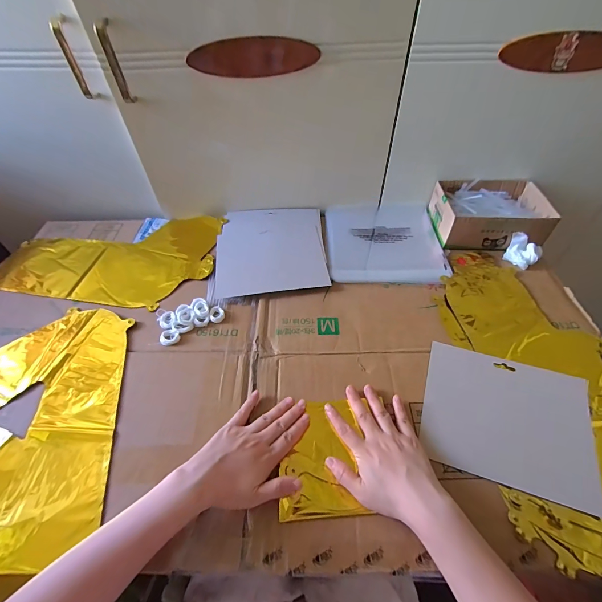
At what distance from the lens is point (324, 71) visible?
0.617 m

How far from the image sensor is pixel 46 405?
16.91 inches

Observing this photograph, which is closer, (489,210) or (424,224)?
(489,210)

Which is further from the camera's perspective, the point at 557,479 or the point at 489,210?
the point at 489,210

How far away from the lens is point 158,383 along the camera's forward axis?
0.450 meters

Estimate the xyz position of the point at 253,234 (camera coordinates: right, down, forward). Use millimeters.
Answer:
(-92, -129, 633)

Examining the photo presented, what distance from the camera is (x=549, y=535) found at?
339 millimetres

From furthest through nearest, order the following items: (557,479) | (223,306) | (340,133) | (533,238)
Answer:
(340,133)
(533,238)
(223,306)
(557,479)

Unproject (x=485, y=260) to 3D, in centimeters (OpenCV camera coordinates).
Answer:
(33.3, -7.4, 58.8)

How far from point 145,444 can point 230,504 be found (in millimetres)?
139

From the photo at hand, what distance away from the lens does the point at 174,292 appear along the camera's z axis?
0.556m

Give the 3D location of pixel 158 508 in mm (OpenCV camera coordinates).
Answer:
(-136, 198, 310)

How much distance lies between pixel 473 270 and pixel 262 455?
464 mm

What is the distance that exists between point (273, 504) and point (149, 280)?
0.411 m

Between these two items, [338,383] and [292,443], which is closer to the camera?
[292,443]

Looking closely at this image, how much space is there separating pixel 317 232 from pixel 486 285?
0.315 meters

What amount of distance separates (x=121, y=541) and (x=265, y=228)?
0.514 metres

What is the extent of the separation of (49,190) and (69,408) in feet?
3.112

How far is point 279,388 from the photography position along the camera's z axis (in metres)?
0.445

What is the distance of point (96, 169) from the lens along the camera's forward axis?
44.57 inches

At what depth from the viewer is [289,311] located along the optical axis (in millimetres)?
527

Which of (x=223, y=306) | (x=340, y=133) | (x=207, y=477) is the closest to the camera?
(x=207, y=477)

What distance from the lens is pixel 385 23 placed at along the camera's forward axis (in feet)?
3.702
